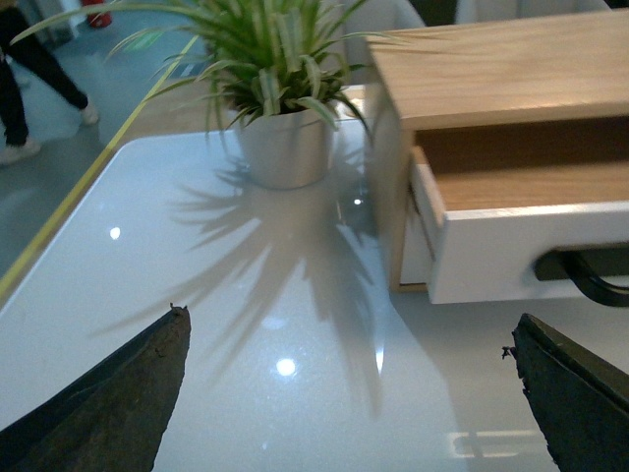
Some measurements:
(1) How should I move, left or right, to get my gripper in line with the drawer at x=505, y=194?
a. left
b. right
Solution: b. right
(2) From the fingertips, how far forward (along the gripper axis) is the drawer?
a. 24 centimeters
b. 7 centimeters
c. 13 centimeters
d. 3 centimeters
Solution: a. 24 centimeters
